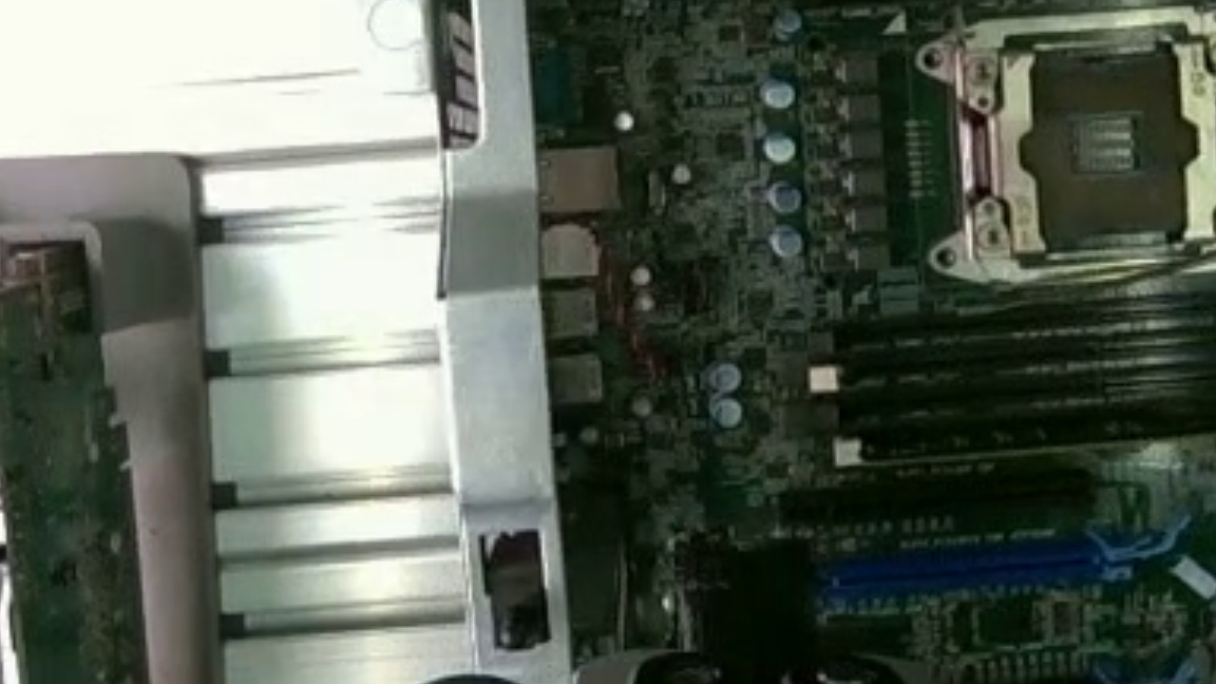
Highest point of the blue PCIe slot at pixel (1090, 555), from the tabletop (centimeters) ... 2.8
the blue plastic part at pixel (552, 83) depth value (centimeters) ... 34.3
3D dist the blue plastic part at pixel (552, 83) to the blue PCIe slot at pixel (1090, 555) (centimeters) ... 20.1
